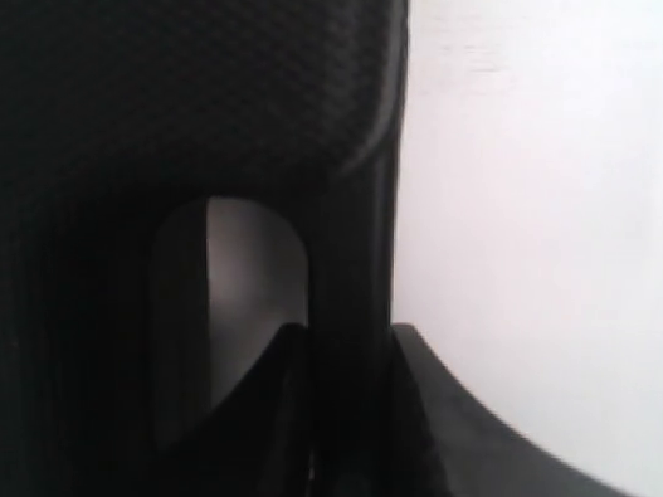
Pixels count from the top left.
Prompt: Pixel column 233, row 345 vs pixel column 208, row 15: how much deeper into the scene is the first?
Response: 7.9cm

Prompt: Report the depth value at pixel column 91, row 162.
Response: 7.7cm

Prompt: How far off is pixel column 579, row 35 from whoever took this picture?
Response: 12.9cm

